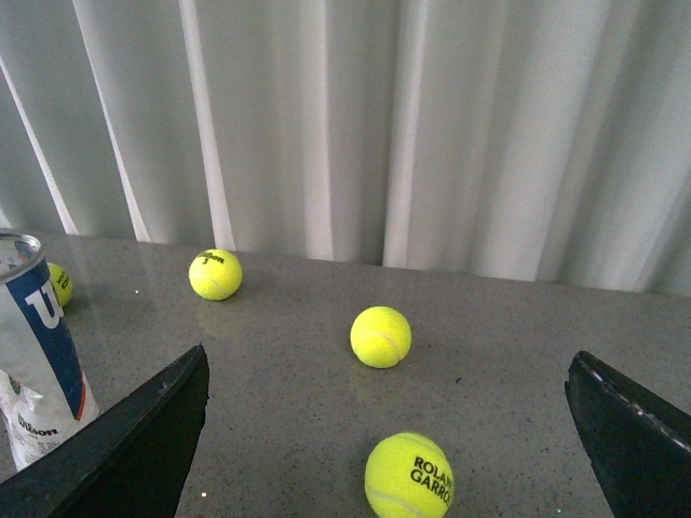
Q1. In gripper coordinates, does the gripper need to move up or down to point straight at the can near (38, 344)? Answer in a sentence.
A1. To aim directly at the can near (38, 344), the end effector must shift, in its own frame, down.

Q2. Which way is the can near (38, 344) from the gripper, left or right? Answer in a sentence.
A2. The side of the gripper that the can near (38, 344) is on is the left.

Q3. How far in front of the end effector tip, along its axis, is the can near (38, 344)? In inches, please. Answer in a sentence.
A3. In the pointing direction, the distance still to close between the jaws and the can near (38, 344) is 4.8 in.

